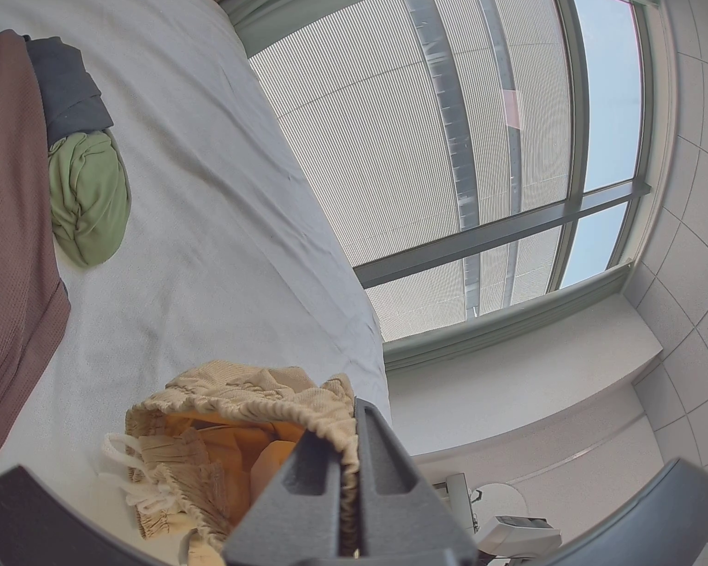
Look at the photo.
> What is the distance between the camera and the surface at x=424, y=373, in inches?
82.4 in.
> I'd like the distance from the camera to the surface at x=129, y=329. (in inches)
7.2 in.
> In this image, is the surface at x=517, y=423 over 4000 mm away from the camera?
No.
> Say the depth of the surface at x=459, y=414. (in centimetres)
176.4 cm.
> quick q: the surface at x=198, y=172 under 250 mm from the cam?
No.
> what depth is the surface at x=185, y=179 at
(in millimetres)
301 mm.
